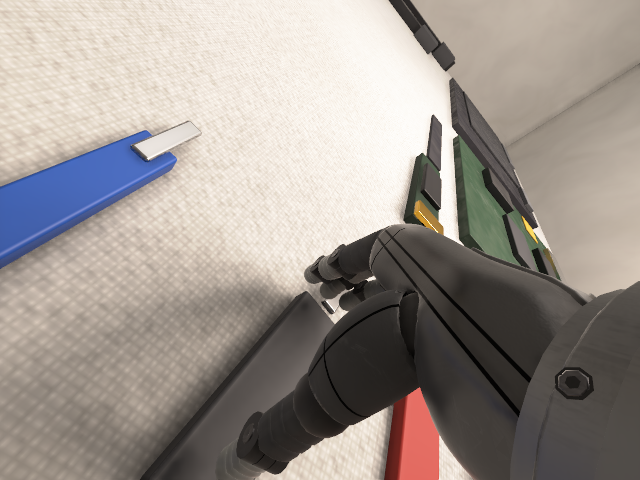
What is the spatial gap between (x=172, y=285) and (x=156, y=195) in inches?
2.15

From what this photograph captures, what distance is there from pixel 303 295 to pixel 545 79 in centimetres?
318.3

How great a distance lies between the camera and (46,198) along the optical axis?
0.416 ft

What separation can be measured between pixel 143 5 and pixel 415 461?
0.389 meters

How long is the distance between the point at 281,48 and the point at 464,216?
0.392 m

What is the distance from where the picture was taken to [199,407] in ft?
0.457

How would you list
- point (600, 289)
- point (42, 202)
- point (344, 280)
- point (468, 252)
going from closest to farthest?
point (468, 252) < point (42, 202) < point (344, 280) < point (600, 289)

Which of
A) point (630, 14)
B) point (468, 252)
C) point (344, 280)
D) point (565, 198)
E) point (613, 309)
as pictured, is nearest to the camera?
point (613, 309)

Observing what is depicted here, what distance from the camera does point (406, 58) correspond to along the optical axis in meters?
1.028

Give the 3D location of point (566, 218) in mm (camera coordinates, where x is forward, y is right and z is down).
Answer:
(1684, 1354, -118)

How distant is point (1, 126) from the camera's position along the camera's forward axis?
13.9cm

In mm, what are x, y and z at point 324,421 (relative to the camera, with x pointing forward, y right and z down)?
(83, 1, 49)

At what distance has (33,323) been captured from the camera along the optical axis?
11.6 cm

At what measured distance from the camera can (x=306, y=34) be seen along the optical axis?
0.473 metres

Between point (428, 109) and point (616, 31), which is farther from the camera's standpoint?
point (616, 31)

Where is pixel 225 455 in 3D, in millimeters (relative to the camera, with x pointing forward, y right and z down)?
(106, -33, 74)

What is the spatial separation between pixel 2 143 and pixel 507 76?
3.192 metres

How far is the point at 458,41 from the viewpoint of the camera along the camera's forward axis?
8.161 feet

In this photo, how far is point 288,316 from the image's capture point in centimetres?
18.0

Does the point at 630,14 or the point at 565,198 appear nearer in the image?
the point at 565,198

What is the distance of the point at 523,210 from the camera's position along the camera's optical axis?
1.065m

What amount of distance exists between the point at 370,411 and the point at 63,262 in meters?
0.137
